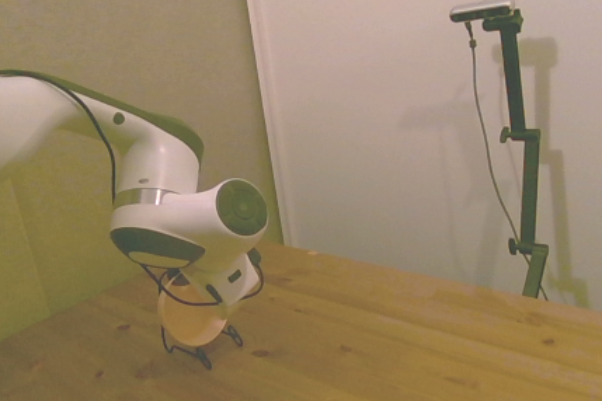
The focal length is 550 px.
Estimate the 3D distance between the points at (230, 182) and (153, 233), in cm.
10.3
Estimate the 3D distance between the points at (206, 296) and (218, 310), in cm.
2.6
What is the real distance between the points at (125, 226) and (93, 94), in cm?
14.8
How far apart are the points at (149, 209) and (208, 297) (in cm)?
24.0
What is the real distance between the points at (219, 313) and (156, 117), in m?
0.314
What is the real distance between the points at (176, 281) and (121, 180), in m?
0.287
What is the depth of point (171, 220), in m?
0.614
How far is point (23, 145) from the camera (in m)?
0.489
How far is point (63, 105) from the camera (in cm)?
54.8
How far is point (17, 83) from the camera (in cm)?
51.1
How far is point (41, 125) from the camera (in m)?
0.513
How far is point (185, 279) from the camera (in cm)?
84.9
